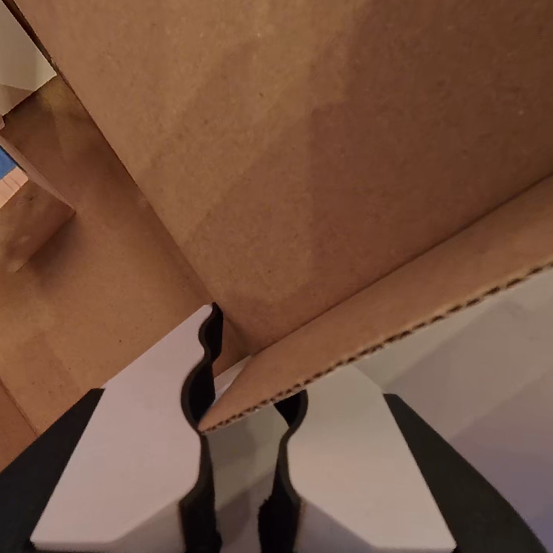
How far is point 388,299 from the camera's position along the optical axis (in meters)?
0.07

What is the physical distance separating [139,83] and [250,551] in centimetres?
18.1

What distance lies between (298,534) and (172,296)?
12.7 centimetres

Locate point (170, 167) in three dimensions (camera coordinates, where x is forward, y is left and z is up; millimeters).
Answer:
(120, 30, 29)

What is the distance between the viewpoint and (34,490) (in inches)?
2.44

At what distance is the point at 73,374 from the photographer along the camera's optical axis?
0.560 ft

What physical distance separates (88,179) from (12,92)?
42 mm

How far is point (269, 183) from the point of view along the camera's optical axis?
106 mm

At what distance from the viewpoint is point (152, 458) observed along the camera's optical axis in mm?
71

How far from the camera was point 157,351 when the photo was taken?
0.341 feet

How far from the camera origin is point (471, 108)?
82mm

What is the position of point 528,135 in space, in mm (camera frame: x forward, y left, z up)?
(78, -42, 22)

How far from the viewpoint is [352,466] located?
73 mm

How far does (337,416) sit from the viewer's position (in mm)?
85

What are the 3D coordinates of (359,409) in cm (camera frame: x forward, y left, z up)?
(8.8, -1.8, -3.0)
